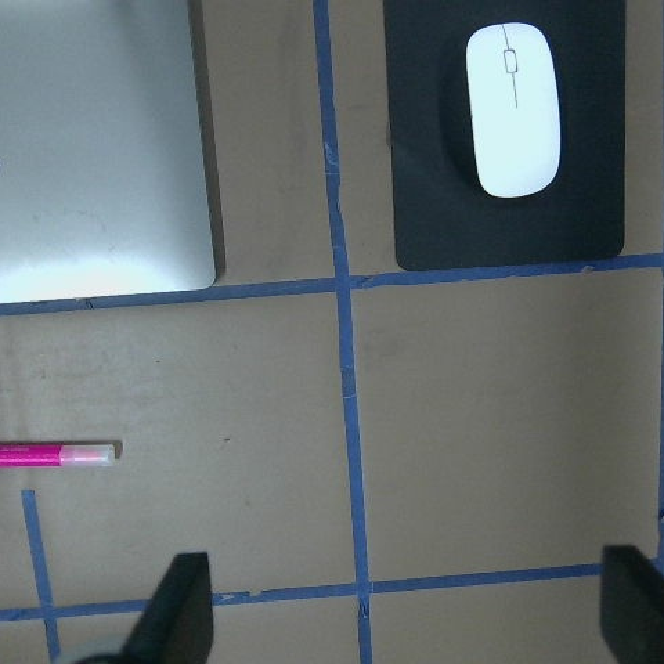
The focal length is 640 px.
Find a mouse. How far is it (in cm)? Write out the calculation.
Position in the image: (509, 65)
Edges: (470, 113), (558, 105)
Size in pixels = √((558 - 470)² + (113 - 105)²) = 88 px
Physical size ≈ 5.9 cm
Distance = focal length × physical size / size in pixels = 640 × 5.9 / 88 = 42.9 cm
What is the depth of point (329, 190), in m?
0.453
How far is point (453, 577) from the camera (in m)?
0.507
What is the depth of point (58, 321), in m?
0.464
